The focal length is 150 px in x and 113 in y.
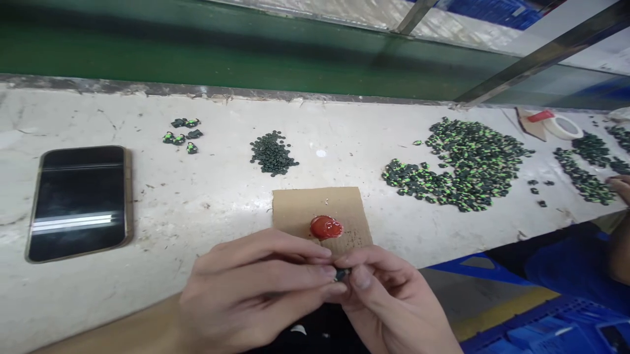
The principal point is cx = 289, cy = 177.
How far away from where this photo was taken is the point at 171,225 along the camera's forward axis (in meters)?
0.19

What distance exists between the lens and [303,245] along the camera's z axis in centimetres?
10.8

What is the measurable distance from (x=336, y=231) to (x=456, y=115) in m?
0.52

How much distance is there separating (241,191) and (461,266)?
3.831ft

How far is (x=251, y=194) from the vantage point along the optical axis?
21.8 centimetres

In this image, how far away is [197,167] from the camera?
220mm

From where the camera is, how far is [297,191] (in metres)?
0.23

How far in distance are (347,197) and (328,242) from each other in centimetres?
9.1

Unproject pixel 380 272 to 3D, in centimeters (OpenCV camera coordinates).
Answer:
(7.7, 10.7, 13.1)

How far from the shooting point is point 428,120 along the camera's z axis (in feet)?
1.19

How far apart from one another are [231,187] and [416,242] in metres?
0.30

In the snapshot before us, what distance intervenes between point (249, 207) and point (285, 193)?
0.06 m

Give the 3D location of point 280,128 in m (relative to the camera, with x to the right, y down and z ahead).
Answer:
(-0.017, -0.117, 0.273)

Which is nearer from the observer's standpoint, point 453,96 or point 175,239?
point 175,239

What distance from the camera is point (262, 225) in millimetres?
207

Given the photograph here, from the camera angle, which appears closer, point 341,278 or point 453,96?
point 341,278

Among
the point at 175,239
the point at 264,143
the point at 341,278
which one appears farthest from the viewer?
the point at 264,143

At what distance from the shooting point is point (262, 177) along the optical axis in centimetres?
23.3

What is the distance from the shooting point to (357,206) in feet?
0.79

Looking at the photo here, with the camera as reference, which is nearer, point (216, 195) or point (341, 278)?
point (341, 278)

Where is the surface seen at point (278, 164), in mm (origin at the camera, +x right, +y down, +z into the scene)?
(-18, -28, 238)

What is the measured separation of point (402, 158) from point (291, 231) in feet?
0.91

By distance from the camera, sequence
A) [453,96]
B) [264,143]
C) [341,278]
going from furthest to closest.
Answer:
[453,96] > [264,143] > [341,278]
